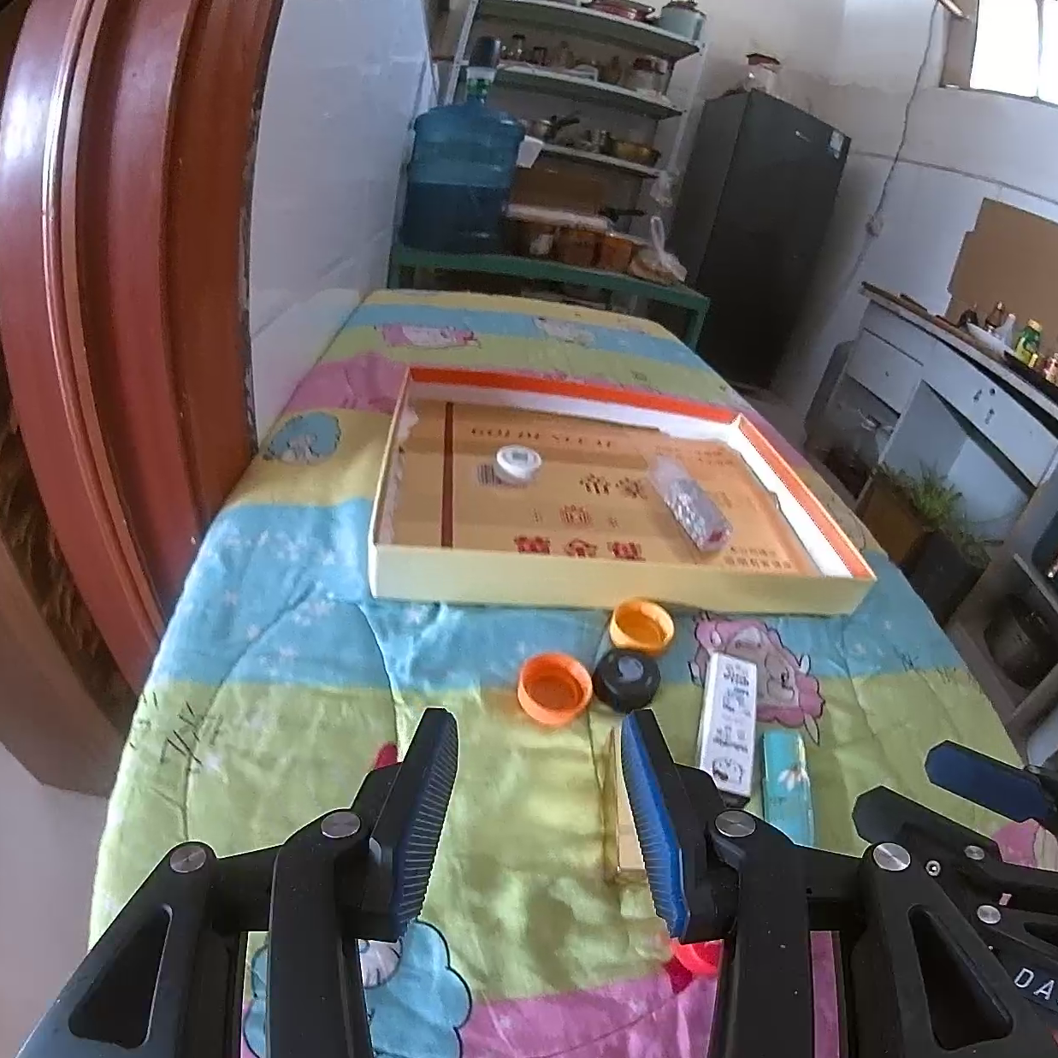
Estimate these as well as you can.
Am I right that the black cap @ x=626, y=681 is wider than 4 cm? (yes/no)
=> no
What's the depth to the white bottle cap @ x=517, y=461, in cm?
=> 32.8 cm
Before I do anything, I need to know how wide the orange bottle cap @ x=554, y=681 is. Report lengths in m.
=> 0.031 m
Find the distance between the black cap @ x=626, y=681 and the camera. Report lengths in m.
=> 0.225 m
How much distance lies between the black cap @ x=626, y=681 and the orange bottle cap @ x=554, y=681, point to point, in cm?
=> 3.1 cm
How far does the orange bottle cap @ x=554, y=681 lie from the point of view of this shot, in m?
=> 0.227 m
